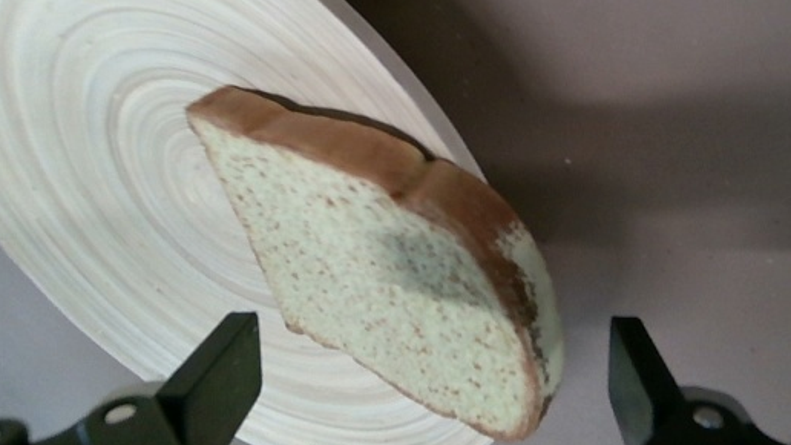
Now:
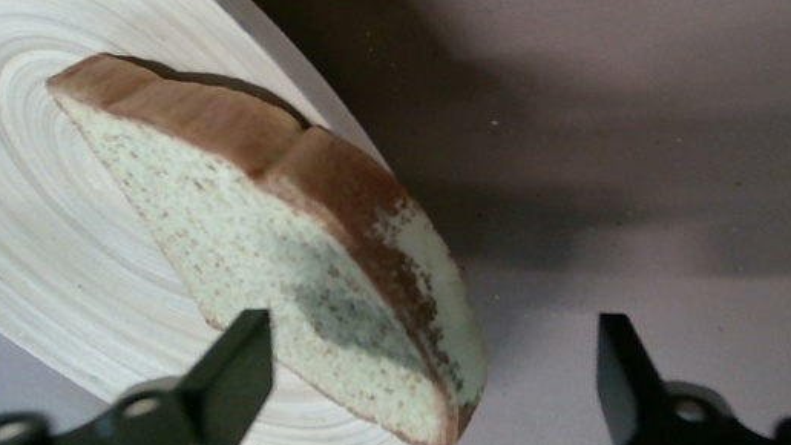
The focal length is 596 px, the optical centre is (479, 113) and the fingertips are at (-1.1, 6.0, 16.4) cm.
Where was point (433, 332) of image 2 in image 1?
[534, 330]
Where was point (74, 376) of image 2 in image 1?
[143, 374]
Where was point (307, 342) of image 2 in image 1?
[400, 342]
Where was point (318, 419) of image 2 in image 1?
[376, 421]
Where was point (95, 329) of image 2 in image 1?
[167, 331]
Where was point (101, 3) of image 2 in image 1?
[243, 45]
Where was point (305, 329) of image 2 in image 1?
[404, 330]
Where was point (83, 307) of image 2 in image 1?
[158, 310]
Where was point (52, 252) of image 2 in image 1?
[138, 257]
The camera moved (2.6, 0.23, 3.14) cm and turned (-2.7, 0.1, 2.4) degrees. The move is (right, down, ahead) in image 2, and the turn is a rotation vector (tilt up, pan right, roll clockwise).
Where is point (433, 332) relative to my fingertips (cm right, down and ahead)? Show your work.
In image 1: (534, 330)
Lens distortion: small
Corrected for the turn = (534, 330) rotated by (2.7, -0.1, -2.4) degrees = (540, 296)
Parallax in x = 540 - 433 = 107 px
Pixels from centre = 540 - 479 = 61 px
Depth = (focal length * move right - pixels from centre * move ahead) / parallax = (596 * 2.6 - 61 * 3.14) / 107 = (1549.6 - 191.54) / 107 = 1358.06 / 107 = 12.7 cm
Right of the camera = (x - centre x) * depth / focal length = (433 - 479) * 12.7 / 596 = -1.0 cm
Down from the camera = (y - centre y) * depth / focal length = (332 - 113) * 12.7 / 596 = 4.7 cm
From the fingertips = (right, down, depth) - fingertips = (-1.0, 4.7, 12.7) - (-1.1, 6.0, 16.4) = (0.1, -1.3, -3.7) cm
Between the fingers? maybe
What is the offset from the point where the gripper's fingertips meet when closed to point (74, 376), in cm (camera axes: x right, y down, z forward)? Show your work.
In image 1: (143, 374)
Lens distortion: small
Corrected for the turn = (143, 374) rotated by (2.7, -0.1, -2.4) degrees = (159, 355)
Parallax in x = 159 - 74 = 85 px
Pixels from centre = 159 - 479 = -320 px
Depth = (focal length * move right - pixels from centre * move ahead) / parallax = (596 * 2.6 - (-320) * 3.14) / 85 = (1549.6 - (-1004.8)) / 85 = 2554.4 / 85 = 30.1 cm
Right of the camera: about -20.8 cm
Down from the camera: about 13.5 cm
From the fingertips = (right, down, depth) - fingertips = (-20.8, 13.5, 30.1) - (-1.1, 6.0, 16.4) = (-19.7, 7.5, 13.7) cm
Between the fingers? no
